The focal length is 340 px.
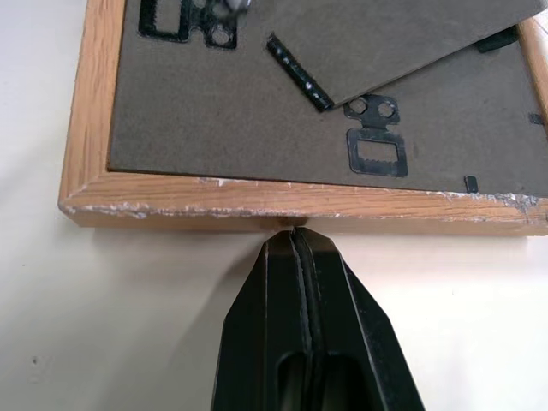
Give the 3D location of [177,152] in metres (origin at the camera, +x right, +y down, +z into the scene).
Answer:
(-0.022, -0.013, 0.081)

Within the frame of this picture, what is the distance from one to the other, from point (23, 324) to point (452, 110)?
0.147 m

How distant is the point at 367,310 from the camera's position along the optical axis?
64 millimetres

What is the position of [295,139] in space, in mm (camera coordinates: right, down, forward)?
(7, -18, 94)

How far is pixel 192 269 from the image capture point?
0.325 ft

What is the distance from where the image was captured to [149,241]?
0.325 feet

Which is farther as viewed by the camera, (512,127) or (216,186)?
(512,127)

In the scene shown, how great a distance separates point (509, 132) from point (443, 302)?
67 mm

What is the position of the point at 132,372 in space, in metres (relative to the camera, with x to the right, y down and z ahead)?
(-0.036, 0.043, 0.087)

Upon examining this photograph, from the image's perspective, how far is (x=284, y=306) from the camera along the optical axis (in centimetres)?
6.3

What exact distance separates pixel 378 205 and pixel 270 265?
0.133 ft

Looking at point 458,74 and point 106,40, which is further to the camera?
point 458,74

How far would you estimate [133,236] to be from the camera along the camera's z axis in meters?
0.099

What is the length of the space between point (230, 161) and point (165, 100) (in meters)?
0.023

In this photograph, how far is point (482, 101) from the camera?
12.4cm

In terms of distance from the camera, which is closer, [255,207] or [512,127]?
[255,207]

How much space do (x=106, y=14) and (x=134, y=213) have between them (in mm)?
55

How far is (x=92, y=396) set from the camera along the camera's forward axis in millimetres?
83

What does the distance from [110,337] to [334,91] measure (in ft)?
0.308

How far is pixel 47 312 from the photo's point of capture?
8.8 centimetres

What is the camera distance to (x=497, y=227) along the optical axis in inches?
4.44
